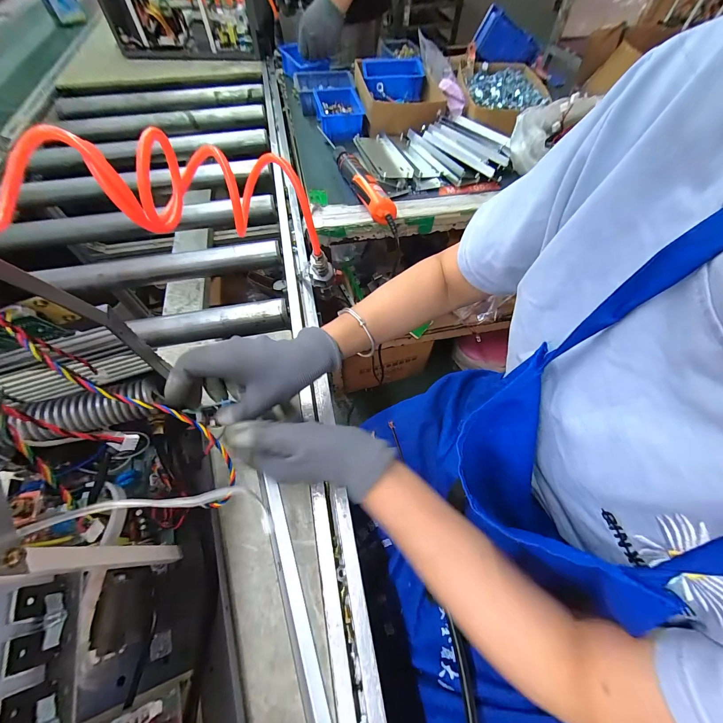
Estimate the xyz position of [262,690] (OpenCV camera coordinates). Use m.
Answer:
(-0.086, 0.287, 0.272)

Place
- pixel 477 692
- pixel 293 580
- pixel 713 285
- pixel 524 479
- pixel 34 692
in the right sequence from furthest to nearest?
pixel 477 692, pixel 293 580, pixel 524 479, pixel 34 692, pixel 713 285

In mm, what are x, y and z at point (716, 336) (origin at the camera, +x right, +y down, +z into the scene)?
(151, -10, 133)

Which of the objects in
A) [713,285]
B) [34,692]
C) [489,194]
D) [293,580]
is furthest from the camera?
[489,194]

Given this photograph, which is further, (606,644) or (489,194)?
(489,194)

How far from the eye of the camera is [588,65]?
0.96 meters

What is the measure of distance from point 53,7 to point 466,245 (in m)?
2.01

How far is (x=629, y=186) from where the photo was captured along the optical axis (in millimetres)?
169

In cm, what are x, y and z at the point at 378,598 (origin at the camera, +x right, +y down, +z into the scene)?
(2.3, 31.7, 41.8)

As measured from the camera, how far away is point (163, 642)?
27.9 cm

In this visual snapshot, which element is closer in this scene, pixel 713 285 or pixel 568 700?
pixel 713 285

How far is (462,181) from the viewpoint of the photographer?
2.059ft

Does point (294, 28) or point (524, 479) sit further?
point (294, 28)

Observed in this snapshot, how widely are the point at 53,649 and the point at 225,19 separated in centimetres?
163.3

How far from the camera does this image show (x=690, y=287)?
14.2cm

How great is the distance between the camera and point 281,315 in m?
0.52

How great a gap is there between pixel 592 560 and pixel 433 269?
296mm

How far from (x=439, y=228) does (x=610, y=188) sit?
47.0 cm

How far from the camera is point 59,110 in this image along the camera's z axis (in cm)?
89.8

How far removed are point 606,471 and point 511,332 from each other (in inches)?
5.20

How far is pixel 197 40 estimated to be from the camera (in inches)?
42.56

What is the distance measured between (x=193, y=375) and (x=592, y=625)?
359mm

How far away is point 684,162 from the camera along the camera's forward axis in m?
0.15
